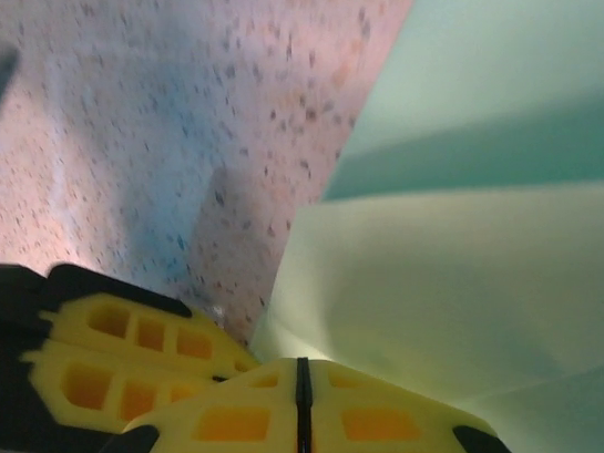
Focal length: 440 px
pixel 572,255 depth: 0.07 m
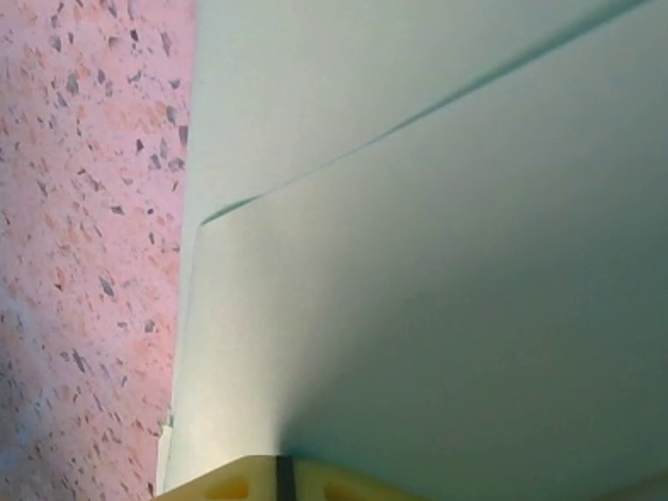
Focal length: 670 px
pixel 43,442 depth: 0.16 m
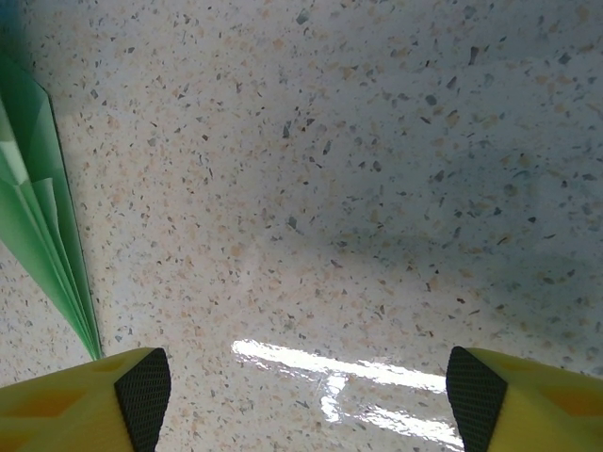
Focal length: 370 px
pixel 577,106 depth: 0.09 m
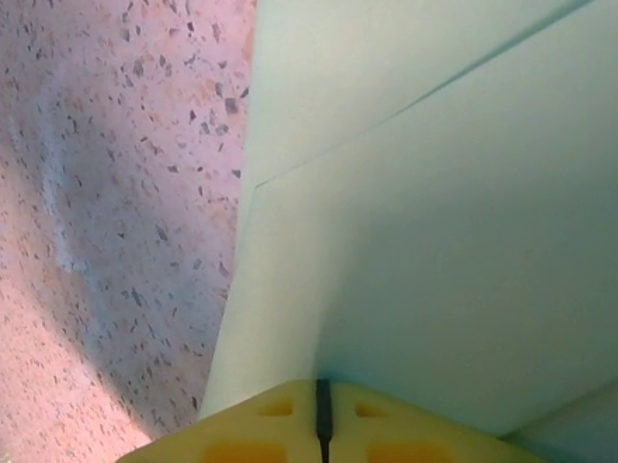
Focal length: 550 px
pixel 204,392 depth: 0.13 m
